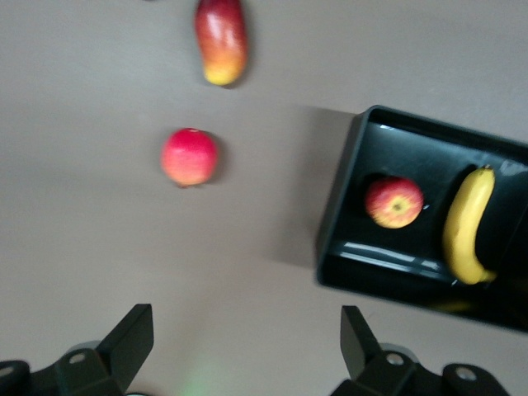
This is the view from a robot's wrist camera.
If the camera panned left, would the apple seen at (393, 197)'s distance from the centre of the view grow?
Answer:
Yes
Which side of the frame, left or right, is free of the apple?
Answer:
Left
